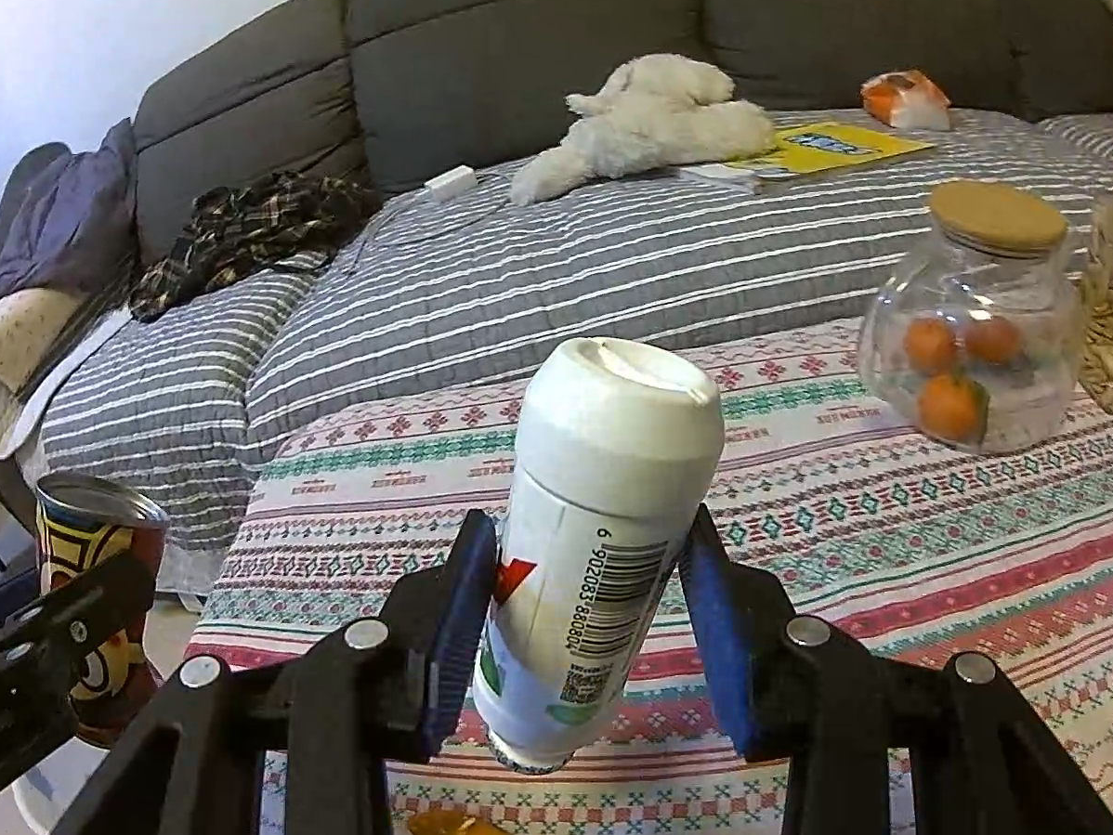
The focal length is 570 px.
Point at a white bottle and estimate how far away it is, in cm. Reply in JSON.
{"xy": [622, 422], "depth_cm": 8.9}
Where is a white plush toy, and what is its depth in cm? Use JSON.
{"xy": [658, 111], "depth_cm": 54.3}
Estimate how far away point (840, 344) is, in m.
0.362
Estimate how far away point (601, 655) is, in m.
0.106
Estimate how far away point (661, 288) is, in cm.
40.7
